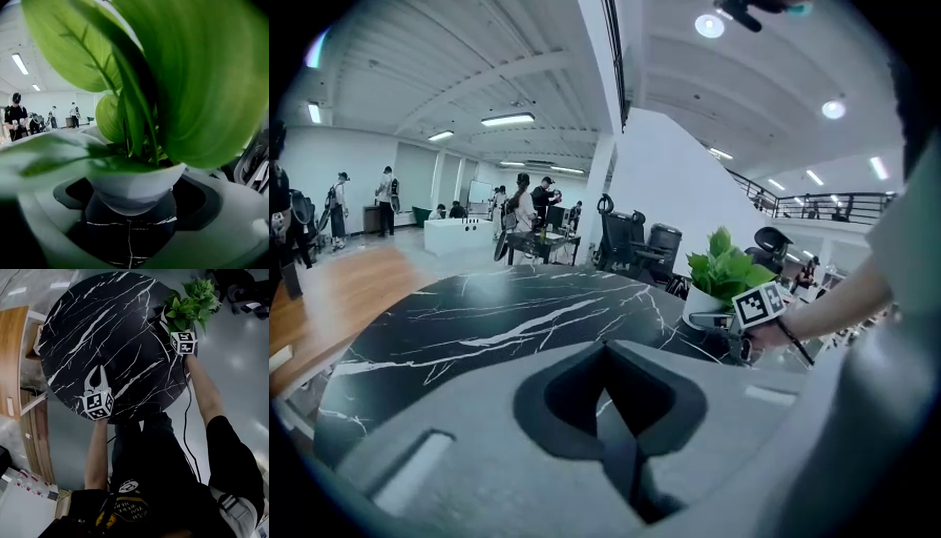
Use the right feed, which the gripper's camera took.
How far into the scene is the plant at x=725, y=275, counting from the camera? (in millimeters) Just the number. 318
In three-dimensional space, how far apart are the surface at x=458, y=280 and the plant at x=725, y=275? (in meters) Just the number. 0.62
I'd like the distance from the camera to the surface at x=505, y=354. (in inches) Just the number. 7
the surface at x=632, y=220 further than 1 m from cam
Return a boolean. true
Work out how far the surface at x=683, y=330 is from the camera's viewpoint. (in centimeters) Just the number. 34
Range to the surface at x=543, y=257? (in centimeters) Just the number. 151
